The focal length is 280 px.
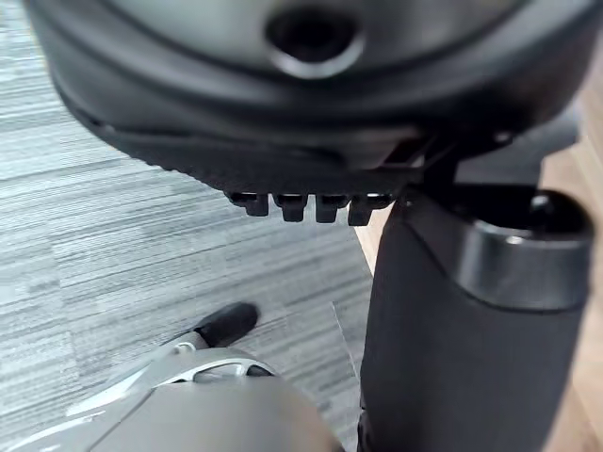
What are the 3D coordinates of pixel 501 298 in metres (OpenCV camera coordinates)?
(0.030, 0.009, 0.045)

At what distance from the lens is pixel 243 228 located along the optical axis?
623 mm

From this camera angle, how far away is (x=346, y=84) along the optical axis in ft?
0.141

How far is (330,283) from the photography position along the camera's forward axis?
645 millimetres

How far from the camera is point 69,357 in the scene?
497 millimetres

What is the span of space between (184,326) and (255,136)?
59.0cm

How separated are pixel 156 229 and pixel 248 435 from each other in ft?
1.905

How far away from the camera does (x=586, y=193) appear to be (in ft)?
0.825

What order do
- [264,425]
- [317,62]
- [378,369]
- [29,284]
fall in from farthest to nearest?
[29,284] → [264,425] → [378,369] → [317,62]

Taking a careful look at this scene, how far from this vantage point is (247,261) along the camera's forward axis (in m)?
0.609

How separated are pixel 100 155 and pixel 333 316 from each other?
0.602m

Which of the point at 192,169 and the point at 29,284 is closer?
the point at 192,169

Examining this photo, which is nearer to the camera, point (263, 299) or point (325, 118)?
point (325, 118)

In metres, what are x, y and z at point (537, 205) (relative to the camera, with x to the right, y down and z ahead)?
(0.039, -0.006, 0.048)

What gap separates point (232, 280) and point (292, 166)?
56.8cm

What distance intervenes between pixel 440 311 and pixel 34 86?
0.880m

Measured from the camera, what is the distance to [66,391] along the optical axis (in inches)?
19.11

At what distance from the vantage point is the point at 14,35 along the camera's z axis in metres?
0.590

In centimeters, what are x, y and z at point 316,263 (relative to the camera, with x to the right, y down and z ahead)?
(0.8, 5.2, 64.8)

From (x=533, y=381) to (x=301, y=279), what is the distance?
1.943 ft

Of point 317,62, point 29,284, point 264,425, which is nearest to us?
point 317,62

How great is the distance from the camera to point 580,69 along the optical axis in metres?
0.042

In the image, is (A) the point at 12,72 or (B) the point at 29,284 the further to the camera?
(A) the point at 12,72
